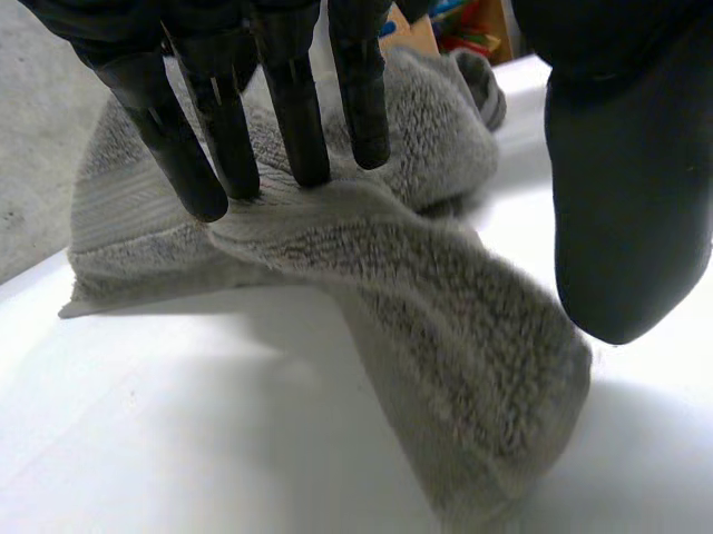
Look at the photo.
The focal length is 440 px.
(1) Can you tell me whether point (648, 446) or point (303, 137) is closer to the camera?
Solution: point (648, 446)
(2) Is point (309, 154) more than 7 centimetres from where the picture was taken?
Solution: yes
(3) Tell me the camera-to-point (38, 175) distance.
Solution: 65.6 centimetres
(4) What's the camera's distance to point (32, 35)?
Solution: 66.1 centimetres
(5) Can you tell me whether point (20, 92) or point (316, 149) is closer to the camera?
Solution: point (316, 149)
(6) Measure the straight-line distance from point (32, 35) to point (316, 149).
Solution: 77.5 centimetres
